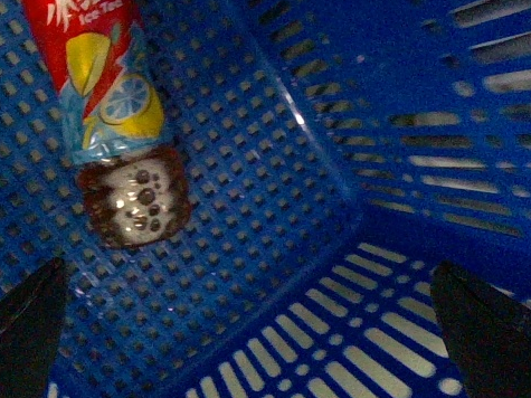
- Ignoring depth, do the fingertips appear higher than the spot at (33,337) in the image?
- Yes.
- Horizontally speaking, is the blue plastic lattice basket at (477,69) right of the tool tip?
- yes
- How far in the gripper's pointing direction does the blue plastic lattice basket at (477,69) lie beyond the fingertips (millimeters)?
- Projected onto the approach axis, the distance from the fingertips to the blue plastic lattice basket at (477,69) comes to 113 mm.
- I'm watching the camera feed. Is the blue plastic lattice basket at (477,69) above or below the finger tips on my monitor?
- In the photo, the blue plastic lattice basket at (477,69) is above the finger tips.
